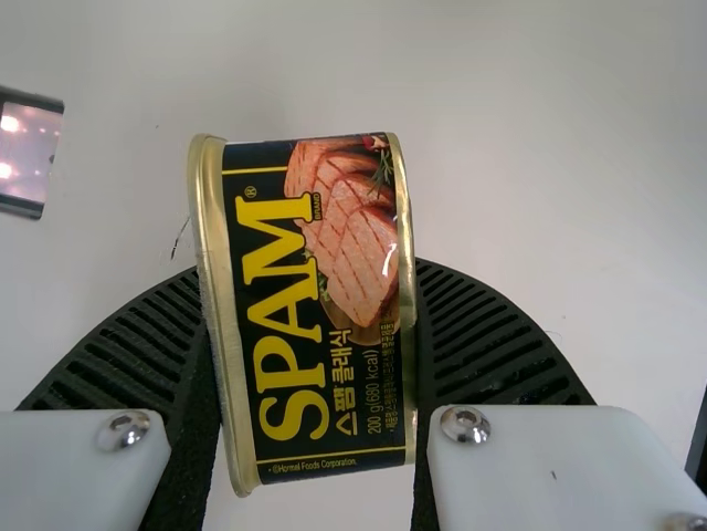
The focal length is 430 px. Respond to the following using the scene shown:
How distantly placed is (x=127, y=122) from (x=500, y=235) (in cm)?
19.5

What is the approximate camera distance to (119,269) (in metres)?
0.214

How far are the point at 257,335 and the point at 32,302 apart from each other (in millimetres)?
184

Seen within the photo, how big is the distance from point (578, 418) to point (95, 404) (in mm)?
83

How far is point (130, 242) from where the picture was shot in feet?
0.701

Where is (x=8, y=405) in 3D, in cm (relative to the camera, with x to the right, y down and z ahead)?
(-17.5, 7.4, 21.6)

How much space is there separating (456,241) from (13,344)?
229mm

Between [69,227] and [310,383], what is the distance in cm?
18.1

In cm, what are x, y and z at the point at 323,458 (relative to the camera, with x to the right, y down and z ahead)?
(-0.7, 4.7, 10.1)

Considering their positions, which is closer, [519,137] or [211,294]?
[211,294]

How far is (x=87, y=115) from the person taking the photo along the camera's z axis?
0.211 meters

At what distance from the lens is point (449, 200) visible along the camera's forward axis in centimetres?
21.7

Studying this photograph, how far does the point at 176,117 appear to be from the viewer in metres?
0.212

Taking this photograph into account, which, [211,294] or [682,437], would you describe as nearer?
[211,294]

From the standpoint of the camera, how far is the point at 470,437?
0.063 meters

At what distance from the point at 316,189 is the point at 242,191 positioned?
1.6cm

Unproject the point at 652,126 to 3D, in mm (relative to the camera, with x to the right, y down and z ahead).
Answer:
(153, -67, 218)

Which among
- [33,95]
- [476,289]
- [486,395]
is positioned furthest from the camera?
[33,95]

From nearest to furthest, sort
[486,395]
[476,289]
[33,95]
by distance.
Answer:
[486,395], [476,289], [33,95]

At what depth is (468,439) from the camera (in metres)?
0.063

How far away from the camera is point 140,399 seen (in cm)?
7.8

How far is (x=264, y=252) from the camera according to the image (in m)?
0.094

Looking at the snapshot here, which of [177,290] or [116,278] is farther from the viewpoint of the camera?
[116,278]
